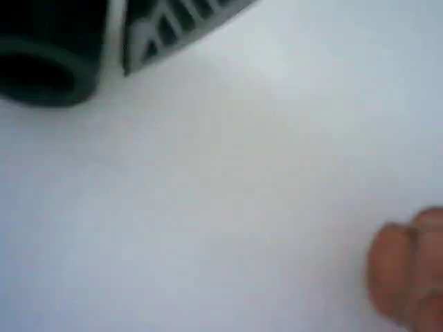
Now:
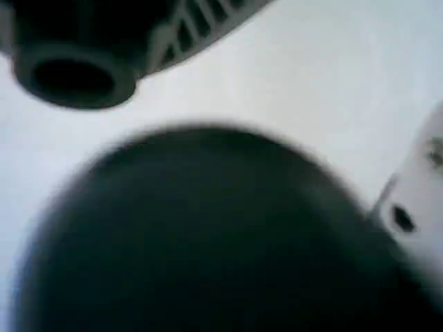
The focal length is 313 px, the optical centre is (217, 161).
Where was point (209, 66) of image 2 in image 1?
[223, 53]
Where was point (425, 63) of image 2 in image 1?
out of view
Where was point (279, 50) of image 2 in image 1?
[352, 23]
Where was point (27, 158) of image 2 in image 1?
out of view
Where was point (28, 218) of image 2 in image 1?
out of view
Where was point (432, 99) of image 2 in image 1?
out of view
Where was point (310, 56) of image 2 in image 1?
[406, 34]
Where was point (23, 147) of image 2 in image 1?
out of view
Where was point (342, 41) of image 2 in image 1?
out of view
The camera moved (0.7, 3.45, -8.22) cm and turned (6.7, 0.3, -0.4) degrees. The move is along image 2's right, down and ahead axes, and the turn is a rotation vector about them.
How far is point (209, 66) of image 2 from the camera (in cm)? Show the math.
Match in image 1: (223, 53)
Lens distortion: small
Corrected for the turn = (223, 53) rotated by (-6.7, -0.3, 0.4) degrees = (222, 93)
Parallax in y = 93 - 66 = 27 px
Pixels from centre = 93 - 161 = -68 px
Depth = (focal length * move down - pixels from centre * move ahead) / parallax = (313 * 3.45 - (-68) * (-8.22)) / 27 = (1079.85 - 558.96) / 27 = 520.89 / 27 = 19.3 cm
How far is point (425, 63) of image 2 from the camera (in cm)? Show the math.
Match in image 1: out of view, so can't triangulate
Depth: about 19.2 cm
